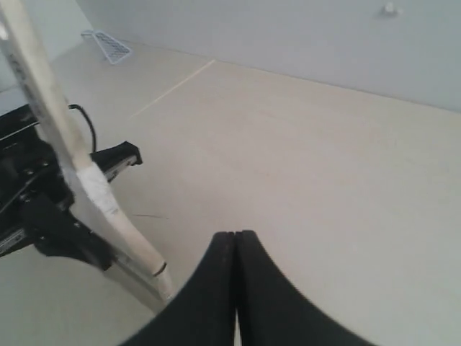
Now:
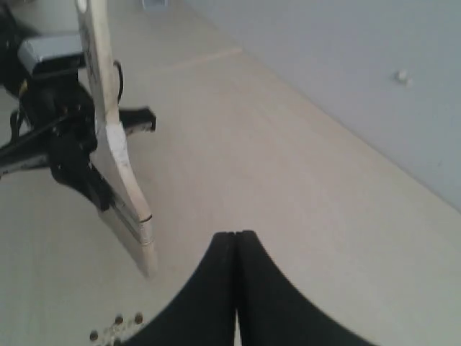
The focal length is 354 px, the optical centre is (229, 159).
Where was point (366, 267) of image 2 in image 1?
[433, 225]
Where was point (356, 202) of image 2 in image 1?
[391, 159]
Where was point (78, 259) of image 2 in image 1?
[111, 332]
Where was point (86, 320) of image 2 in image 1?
out of view
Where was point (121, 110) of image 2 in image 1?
[95, 152]
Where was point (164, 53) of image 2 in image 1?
[137, 88]
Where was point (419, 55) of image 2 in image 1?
out of view
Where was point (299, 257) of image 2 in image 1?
[352, 242]
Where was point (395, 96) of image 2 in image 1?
[387, 30]
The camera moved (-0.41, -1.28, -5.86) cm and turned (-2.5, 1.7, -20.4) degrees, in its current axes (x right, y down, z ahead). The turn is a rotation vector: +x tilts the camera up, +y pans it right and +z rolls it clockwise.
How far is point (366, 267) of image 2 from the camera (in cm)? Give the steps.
Match in image 1: (433, 225)
Lens distortion: small
With the camera's turn undone = (433, 225) rotated by (2.5, -1.7, 20.4) degrees = (385, 272)
Disparity in x = 385 − 366 = 19 px
Pixels from centre = 385 − 229 = 156 px
Depth = (focal length × move right − pixels from centre × move ahead) / disparity = (354 × (-0.41) − 156 × (-5.86)) / 19 = (-145.14 − (-914.16)) / 19 = 769.02 / 19 = 40.5 cm
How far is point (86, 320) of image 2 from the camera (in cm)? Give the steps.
Match in image 1: out of view, so can't triangulate
Estimated depth ≈ 38.9 cm
